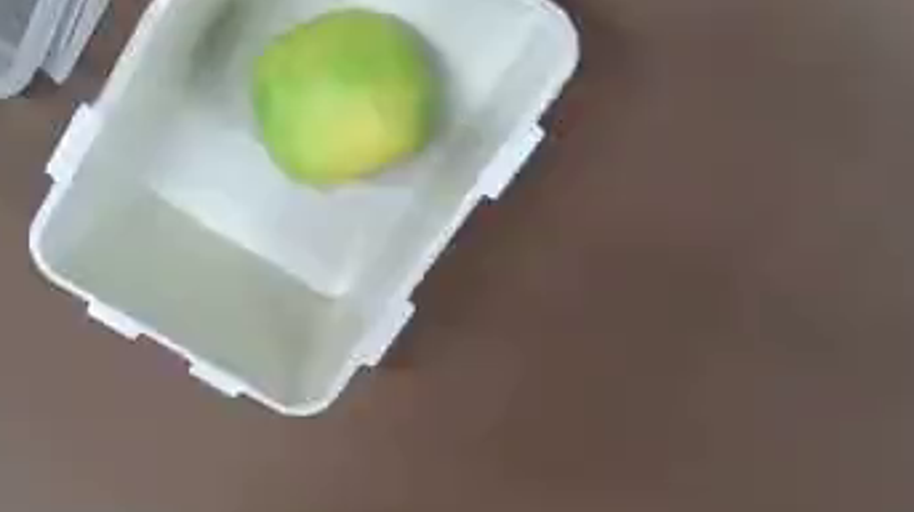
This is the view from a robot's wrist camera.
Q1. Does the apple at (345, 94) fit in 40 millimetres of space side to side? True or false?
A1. false

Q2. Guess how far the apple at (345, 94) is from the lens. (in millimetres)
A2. 452 millimetres

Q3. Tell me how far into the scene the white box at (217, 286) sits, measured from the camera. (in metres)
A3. 0.507 metres

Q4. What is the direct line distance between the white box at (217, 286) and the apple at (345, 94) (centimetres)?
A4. 12.6 centimetres

